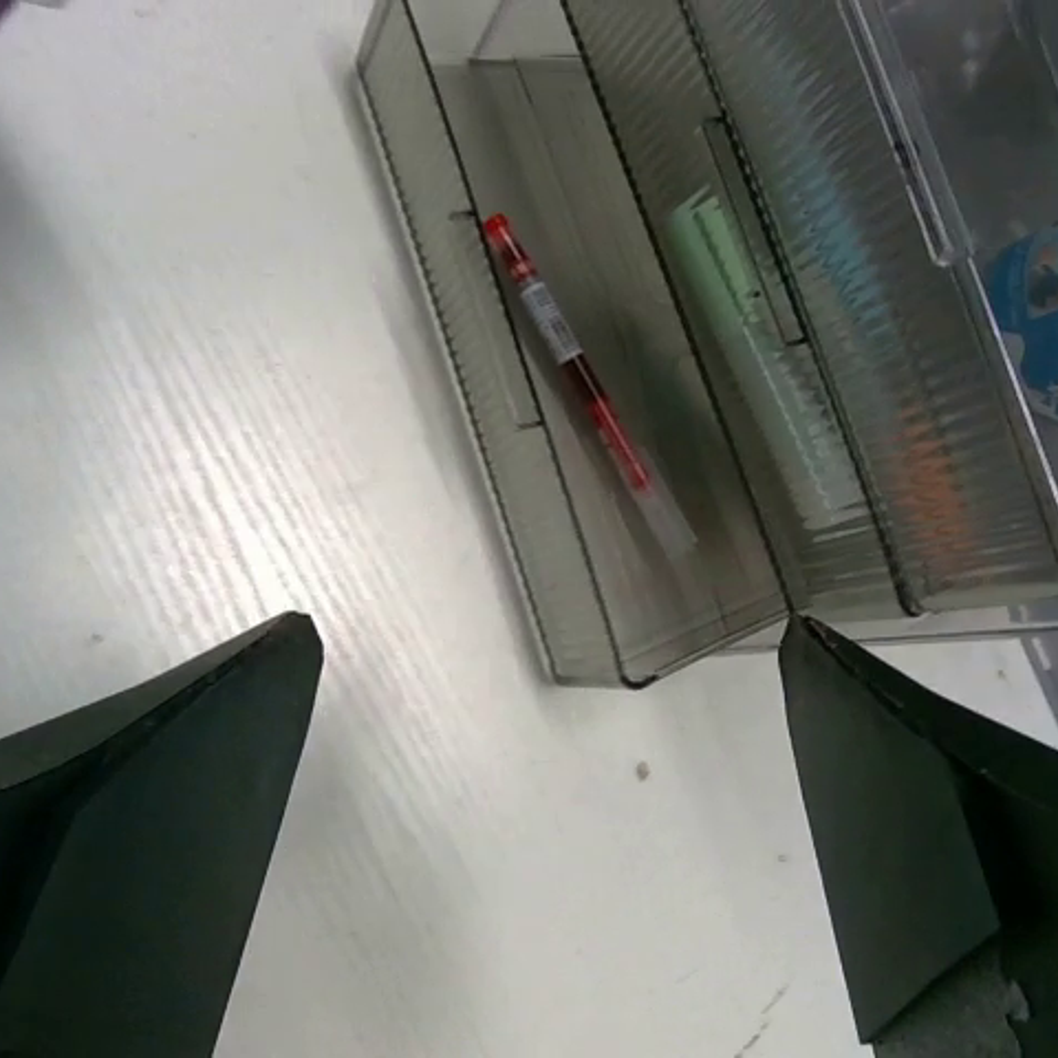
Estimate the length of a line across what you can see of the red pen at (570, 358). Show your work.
Physical size ≈ 14.4 cm
Edges: (489, 221), (684, 551)
Apparent size = √((684 − 489)² + (551 − 221)²) = 383 px
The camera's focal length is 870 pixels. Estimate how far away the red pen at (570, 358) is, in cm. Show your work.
Distance = focal length × physical size / apparent size = 870 × 14.4 / 383 = 32.7 cm
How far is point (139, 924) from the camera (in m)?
0.09
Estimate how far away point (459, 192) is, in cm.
27.0
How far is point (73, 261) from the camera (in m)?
0.26
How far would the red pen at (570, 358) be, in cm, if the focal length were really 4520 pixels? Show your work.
Distance = focal length × physical size / apparent size = 4520 × 14.4 / 383 = 169.9 cm
